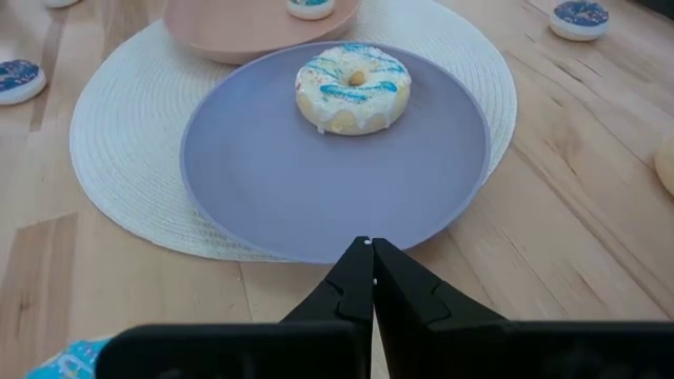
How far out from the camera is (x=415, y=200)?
0.21 metres

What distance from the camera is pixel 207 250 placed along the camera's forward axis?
198mm

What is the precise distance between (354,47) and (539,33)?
0.20 m

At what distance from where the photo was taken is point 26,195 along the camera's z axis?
23.1 centimetres

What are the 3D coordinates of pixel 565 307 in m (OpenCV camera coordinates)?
(0.115, 0.059, 0.172)

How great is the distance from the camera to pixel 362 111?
22.2 centimetres

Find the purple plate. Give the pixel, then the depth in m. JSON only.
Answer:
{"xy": [315, 180], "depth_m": 0.221}

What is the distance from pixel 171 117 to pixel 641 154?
13.48 inches

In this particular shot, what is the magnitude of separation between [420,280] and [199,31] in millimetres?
348

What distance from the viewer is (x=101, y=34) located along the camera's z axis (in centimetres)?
35.8

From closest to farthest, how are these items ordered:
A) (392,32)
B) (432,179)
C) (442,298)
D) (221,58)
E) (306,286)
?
(442,298) → (306,286) → (432,179) → (221,58) → (392,32)

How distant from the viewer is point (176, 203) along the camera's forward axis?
8.61 inches

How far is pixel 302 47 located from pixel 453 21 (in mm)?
165

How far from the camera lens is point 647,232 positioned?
0.20 m

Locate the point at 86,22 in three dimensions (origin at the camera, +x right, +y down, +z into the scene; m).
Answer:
(-0.277, -0.187, 0.375)

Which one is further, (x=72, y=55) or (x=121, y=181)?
(x=72, y=55)

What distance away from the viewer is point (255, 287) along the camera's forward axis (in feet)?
0.61

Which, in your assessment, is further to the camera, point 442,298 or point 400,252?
point 400,252
